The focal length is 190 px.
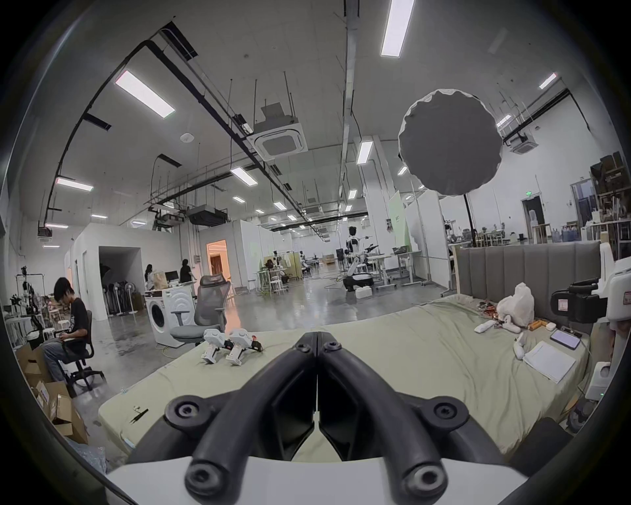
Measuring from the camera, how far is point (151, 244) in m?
5.111

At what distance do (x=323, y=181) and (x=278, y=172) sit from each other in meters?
2.164

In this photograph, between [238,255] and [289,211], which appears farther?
[289,211]

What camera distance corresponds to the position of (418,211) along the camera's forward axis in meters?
3.407

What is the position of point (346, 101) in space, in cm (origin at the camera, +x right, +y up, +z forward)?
(66.2, 331.6, 316.0)

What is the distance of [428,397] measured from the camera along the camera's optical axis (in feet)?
1.245

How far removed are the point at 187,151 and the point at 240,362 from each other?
6.685 m

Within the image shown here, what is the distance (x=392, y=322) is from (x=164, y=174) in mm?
8374

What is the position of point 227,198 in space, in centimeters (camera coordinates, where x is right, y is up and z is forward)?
(-378.5, 232.0, 721.6)

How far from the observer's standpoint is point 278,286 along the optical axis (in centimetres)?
579.8

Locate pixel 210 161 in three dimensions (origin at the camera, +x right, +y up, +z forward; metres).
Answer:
(-3.751, 3.247, 5.470)

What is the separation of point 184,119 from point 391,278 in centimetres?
699.5

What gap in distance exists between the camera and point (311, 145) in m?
6.072

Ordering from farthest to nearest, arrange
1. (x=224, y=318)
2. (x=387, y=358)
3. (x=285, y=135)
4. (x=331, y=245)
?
(x=331, y=245) > (x=285, y=135) > (x=224, y=318) > (x=387, y=358)

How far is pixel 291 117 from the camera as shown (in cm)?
278.4

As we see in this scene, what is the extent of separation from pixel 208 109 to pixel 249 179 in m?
2.531

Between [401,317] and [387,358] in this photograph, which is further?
[401,317]

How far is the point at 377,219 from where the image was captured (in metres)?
5.950

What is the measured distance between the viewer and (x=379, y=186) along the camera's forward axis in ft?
19.779

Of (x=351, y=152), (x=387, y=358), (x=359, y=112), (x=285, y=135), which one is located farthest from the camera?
(x=351, y=152)

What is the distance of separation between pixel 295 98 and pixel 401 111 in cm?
322.2

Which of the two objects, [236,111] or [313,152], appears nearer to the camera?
[236,111]

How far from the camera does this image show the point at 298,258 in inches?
296.12
